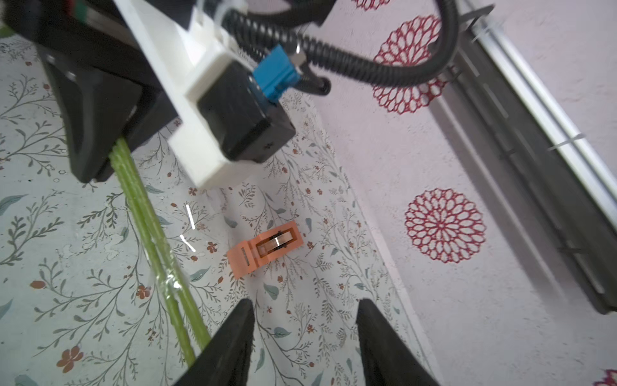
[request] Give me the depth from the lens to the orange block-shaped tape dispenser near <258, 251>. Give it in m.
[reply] 0.353 m
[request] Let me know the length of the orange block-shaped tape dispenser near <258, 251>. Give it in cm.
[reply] 12.4 cm
